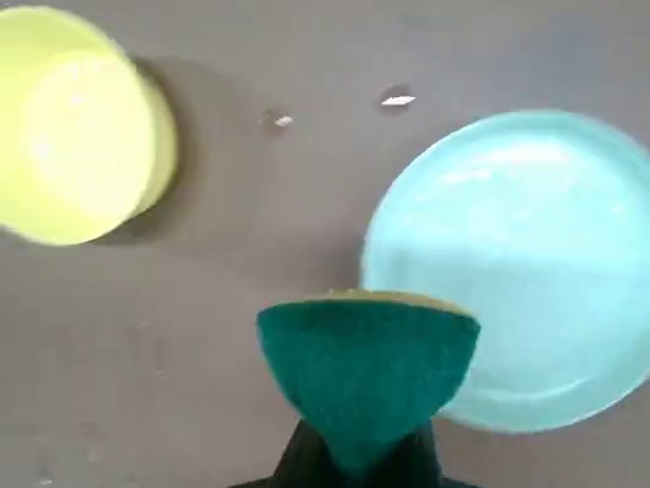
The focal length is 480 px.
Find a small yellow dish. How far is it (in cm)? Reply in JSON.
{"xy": [71, 122], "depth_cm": 28.6}
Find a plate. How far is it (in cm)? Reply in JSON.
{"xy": [552, 264], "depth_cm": 28.2}
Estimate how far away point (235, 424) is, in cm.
32.7
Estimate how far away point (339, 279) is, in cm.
29.9
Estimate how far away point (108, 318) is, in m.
0.319
